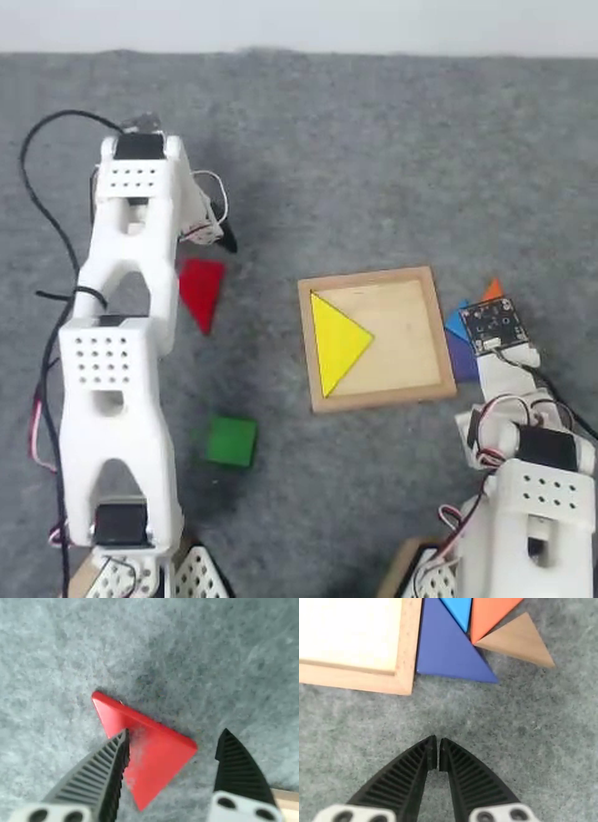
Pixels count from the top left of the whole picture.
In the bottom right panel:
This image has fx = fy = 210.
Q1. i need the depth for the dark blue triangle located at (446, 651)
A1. 12 cm

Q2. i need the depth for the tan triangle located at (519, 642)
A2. 12 cm

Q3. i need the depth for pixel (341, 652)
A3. 12 cm

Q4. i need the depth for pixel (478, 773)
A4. 10 cm

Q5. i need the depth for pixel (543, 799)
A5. 15 cm

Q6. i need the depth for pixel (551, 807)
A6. 15 cm

